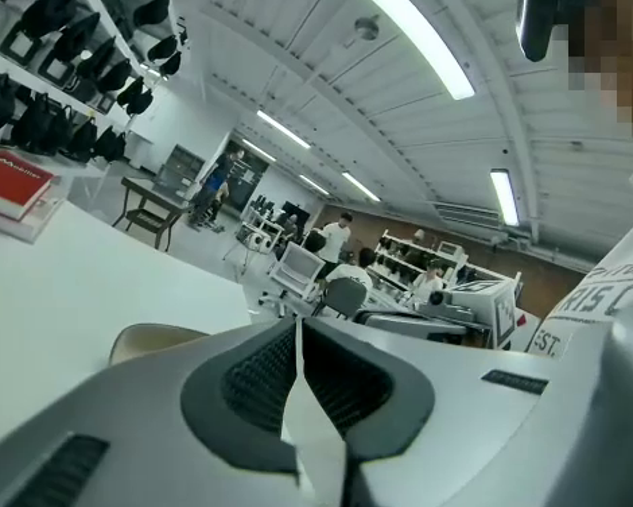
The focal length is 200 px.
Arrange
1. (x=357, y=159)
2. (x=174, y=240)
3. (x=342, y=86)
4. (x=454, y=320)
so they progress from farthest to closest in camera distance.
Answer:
1. (x=357, y=159)
2. (x=174, y=240)
3. (x=342, y=86)
4. (x=454, y=320)

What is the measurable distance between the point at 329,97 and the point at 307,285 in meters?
2.41

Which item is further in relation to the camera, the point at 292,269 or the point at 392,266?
the point at 392,266

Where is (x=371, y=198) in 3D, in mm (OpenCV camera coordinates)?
(1357, -1310, 4806)

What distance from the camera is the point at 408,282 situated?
3932 mm

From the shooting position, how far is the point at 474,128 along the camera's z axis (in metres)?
1.72

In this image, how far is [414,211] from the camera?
176.81 inches

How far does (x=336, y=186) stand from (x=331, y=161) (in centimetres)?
63.0

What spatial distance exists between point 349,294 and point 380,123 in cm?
240.1

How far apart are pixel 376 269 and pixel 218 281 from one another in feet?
14.46

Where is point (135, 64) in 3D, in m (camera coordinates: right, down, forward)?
(-1.144, -1.164, 0.637)

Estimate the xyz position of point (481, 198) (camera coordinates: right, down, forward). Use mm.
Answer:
(2828, -813, 2907)

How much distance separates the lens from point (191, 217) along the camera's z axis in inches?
141.86

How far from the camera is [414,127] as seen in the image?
2.27 metres

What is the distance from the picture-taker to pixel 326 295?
2.34 m

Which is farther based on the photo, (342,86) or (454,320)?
(342,86)

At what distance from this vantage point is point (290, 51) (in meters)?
1.78

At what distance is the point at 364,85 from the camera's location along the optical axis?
1945 millimetres

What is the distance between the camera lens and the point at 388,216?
4795mm

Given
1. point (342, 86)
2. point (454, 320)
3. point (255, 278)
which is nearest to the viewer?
point (454, 320)

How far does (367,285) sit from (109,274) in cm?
224.0

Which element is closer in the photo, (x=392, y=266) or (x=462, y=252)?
(x=462, y=252)

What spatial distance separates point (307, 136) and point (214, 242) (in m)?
3.00
